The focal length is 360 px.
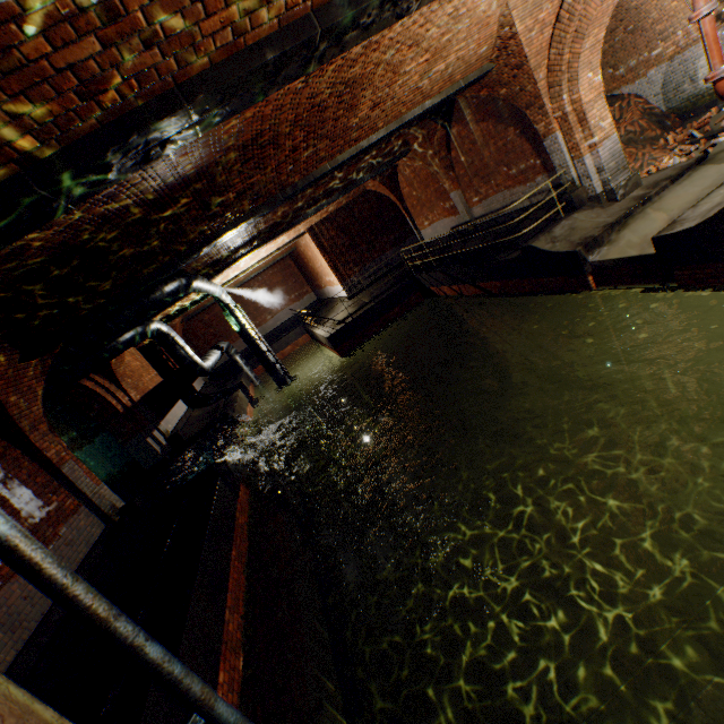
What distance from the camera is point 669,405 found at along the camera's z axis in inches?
337

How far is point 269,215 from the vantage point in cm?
1092

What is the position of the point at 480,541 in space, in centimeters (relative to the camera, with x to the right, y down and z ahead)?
(312, 474, 956)

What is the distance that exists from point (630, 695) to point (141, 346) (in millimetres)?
18182

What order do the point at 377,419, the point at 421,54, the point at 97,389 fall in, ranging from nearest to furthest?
the point at 421,54, the point at 97,389, the point at 377,419

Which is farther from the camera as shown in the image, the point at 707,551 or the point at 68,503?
the point at 68,503

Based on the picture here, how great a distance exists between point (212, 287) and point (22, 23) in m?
12.1

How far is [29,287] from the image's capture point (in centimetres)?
534

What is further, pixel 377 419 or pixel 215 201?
pixel 377 419

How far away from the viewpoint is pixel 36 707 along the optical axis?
114 cm

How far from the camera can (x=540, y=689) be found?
638 cm

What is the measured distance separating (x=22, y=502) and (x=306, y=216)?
34.8ft

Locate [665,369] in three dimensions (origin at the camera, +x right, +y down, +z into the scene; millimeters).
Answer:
(7145, 173, 8516)

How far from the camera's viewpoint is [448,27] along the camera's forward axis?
6.01 meters

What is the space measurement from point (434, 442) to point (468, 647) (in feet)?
24.5

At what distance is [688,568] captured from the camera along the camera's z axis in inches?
259

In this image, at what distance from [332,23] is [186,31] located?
1.21 meters

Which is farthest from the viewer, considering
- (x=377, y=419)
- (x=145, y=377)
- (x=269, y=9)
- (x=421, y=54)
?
(x=377, y=419)

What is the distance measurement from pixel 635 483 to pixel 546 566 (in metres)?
2.76

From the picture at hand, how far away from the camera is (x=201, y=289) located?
36.6 feet

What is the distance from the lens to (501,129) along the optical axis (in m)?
10.8

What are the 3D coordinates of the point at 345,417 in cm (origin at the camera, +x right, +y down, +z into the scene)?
(-93, 316, 2042)

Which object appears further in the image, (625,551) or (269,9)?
(625,551)
